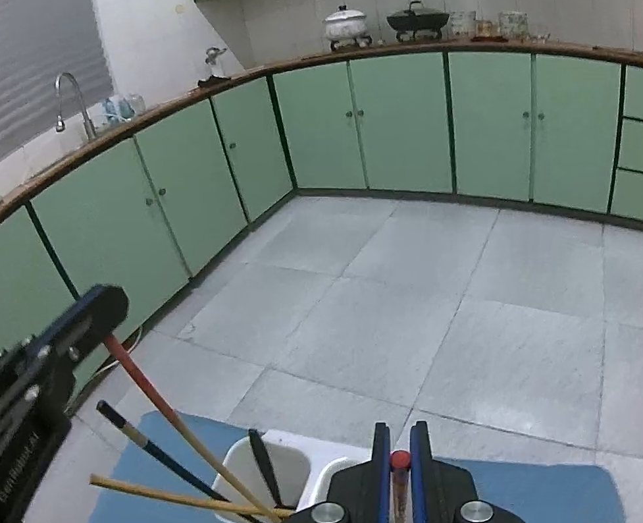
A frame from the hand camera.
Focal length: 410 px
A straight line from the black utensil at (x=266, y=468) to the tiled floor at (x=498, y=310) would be 1.12 meters long.
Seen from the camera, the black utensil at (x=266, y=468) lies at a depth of 0.29 meters.
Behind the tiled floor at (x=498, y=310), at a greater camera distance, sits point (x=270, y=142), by 0.93 meters.
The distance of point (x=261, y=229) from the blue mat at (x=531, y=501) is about 1.96 meters.
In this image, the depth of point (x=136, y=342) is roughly 1.56 meters.
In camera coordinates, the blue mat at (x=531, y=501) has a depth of 0.29 meters.
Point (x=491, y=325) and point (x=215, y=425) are 0.98 meters apart.
